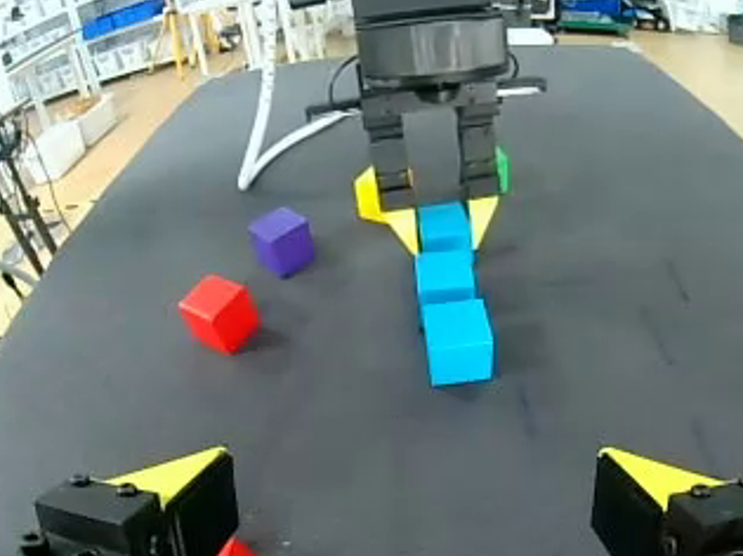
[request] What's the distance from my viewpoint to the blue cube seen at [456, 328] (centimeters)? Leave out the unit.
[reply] 23.6
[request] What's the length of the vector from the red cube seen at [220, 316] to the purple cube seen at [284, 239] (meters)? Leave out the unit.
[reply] 0.071
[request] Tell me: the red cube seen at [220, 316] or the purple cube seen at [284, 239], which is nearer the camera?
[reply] red cube
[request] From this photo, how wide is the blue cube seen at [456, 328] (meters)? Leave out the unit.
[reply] 0.031
